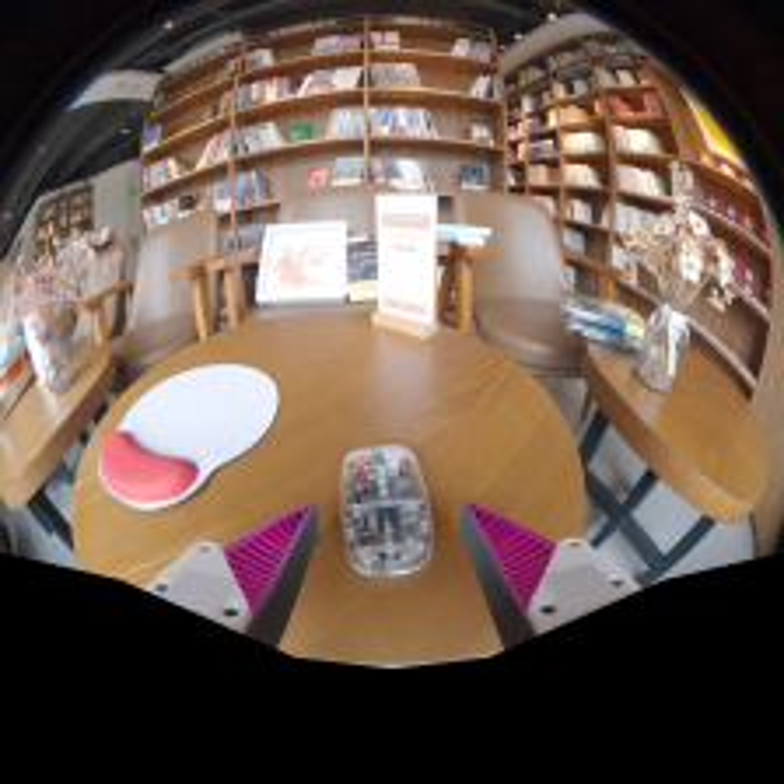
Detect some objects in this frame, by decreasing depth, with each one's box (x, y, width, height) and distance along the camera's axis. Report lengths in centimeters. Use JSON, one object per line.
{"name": "book", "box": [304, 168, 25, 21], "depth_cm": 168.3}
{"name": "book", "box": [458, 164, 28, 25], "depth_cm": 163.6}
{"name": "brown leather chair", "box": [455, 189, 129, 189], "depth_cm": 105.0}
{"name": "book", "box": [346, 238, 32, 63], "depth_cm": 93.6}
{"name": "framed picture", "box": [256, 220, 90, 84], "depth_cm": 93.0}
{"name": "brown leather chair", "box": [77, 210, 143, 178], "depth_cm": 89.7}
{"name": "book", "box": [560, 290, 84, 50], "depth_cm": 51.5}
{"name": "white sign stand", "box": [371, 192, 67, 148], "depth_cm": 40.3}
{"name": "white mouse pad", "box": [98, 364, 182, 147], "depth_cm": 29.0}

